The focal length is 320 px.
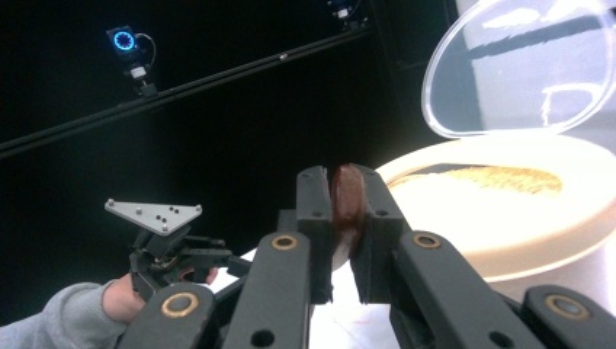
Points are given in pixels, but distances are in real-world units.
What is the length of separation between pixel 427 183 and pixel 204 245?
0.878 ft

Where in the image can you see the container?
(509, 218)

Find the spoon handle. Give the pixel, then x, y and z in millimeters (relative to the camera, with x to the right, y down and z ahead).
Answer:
(349, 210), at (11, 10, 85)

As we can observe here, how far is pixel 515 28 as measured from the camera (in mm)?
269

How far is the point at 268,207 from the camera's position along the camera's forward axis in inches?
51.58

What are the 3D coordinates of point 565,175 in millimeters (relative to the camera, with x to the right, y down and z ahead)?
(175, 1, 213)

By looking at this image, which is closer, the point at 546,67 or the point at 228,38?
the point at 546,67

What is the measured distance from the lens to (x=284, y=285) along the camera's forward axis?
0.190 feet

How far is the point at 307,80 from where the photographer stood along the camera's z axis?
52.48 inches

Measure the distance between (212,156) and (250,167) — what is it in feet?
0.507

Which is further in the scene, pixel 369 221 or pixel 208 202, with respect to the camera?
pixel 208 202

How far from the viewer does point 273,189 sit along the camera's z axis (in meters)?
1.315

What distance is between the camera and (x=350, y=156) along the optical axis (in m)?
1.492

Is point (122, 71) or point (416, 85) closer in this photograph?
point (122, 71)

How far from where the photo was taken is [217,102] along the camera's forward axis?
116.3cm

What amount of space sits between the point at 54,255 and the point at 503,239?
122.9 cm

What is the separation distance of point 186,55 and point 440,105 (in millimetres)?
1012

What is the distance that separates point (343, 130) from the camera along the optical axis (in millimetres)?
1453

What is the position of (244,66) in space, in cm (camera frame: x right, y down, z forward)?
(-23.7, -40.7, 119.1)
